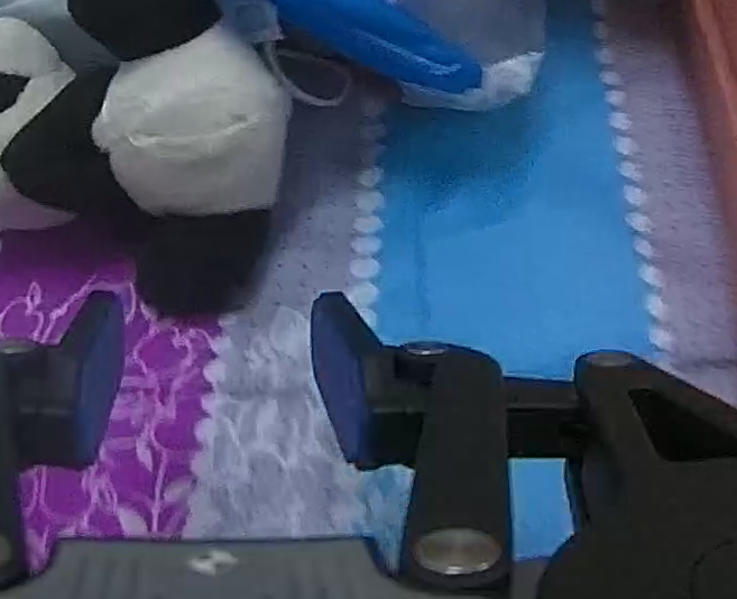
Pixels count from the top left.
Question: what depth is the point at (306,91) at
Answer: 9.9 inches

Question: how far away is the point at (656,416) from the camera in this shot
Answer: 3.5 inches

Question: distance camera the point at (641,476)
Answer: 2.9 inches

